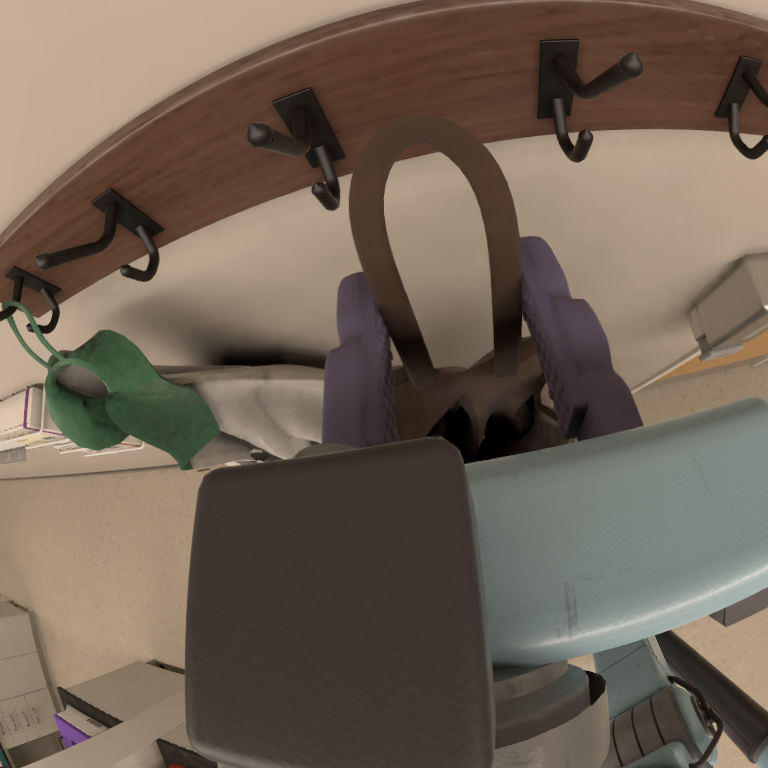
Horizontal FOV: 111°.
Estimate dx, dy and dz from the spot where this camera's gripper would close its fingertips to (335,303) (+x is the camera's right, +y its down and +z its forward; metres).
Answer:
(-0.055, -0.063, 0.329)

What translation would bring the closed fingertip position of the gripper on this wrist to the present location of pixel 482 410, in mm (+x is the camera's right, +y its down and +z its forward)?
(41, 40, 44)

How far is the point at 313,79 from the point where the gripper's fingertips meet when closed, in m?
0.13

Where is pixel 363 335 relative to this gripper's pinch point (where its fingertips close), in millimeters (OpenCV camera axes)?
(-5, 17, -20)

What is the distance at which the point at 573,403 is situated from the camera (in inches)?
2.82

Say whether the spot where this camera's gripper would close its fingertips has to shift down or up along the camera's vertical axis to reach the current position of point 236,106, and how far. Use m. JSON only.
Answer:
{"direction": "up", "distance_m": 0.114}

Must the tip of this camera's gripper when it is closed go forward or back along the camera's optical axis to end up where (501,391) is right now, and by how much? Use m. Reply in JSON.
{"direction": "forward", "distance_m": 0.029}

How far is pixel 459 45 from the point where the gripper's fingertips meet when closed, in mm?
141

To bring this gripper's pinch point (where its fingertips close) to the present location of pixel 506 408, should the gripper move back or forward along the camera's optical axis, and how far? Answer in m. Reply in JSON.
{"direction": "forward", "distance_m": 0.065}

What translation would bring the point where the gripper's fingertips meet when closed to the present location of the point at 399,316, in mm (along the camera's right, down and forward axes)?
(4, 11, -14)

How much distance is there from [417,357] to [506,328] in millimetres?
27

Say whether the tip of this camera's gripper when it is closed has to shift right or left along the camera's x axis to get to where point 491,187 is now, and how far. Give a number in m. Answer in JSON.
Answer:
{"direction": "right", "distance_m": 0.025}

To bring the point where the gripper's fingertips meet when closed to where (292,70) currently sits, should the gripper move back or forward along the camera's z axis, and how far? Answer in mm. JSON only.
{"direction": "forward", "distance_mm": 29}

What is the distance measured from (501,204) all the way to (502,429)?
1.328 feet

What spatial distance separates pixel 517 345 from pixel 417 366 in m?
0.03

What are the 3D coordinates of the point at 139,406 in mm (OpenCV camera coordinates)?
(-226, 21, 317)

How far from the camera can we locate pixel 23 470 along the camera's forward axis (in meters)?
1.85

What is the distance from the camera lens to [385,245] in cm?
9.1

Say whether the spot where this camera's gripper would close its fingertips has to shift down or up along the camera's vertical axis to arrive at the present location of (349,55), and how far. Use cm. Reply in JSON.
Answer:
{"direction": "up", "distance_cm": 12.7}

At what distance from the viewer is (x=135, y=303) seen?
35.9 centimetres
